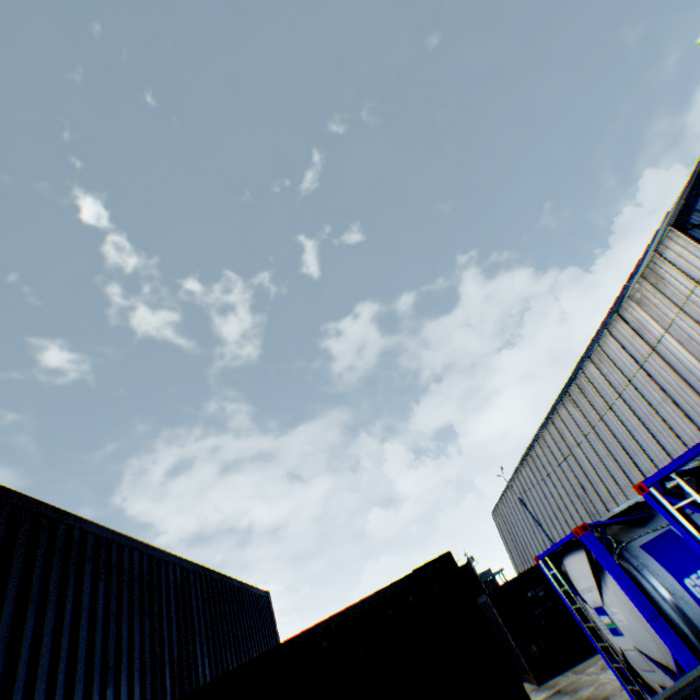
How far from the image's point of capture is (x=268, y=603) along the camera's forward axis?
39.4 ft

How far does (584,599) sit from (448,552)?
7.96 meters

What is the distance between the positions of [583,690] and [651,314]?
17.5 metres

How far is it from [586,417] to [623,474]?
14.0 ft

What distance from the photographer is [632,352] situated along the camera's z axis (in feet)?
67.4

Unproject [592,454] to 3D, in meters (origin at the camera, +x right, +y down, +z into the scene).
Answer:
(18.17, 7.83, 26.25)

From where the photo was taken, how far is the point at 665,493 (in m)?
4.52

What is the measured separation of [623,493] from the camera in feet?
78.1

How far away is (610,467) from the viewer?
24.5 metres

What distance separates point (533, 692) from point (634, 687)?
7.62 m

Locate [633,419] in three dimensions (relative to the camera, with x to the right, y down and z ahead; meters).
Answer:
(17.47, 4.28, 21.55)

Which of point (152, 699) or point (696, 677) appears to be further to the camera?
point (152, 699)

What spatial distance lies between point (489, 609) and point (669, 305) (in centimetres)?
1702

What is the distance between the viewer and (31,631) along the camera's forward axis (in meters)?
3.96

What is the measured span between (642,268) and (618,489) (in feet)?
49.2

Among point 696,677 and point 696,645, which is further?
point 696,645

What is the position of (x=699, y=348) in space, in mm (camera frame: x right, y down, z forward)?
(16615, -78, 16641)

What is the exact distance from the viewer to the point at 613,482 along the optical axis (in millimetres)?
24641

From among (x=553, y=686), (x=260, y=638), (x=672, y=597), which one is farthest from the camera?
(x=553, y=686)

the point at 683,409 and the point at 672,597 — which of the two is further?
the point at 683,409

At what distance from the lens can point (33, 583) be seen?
421cm

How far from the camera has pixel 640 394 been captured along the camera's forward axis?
20625mm

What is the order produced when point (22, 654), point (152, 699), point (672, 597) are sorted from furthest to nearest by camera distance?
point (672, 597) > point (152, 699) > point (22, 654)
